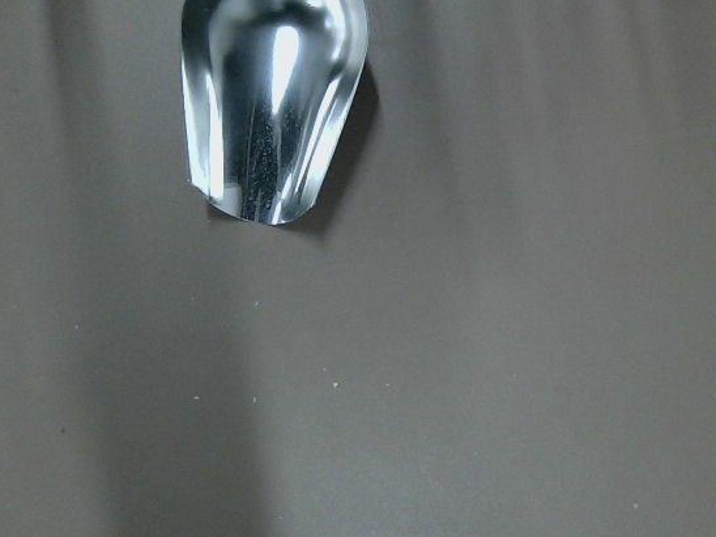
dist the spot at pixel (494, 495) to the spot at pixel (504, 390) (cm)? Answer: 6.1 centimetres
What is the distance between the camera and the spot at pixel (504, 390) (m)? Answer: 0.346 metres
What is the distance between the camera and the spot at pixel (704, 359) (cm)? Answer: 34.7 centimetres
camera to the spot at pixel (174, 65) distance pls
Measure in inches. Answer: 13.9 inches
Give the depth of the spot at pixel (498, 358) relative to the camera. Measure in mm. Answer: 347 millimetres
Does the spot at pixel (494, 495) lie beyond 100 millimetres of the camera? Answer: yes
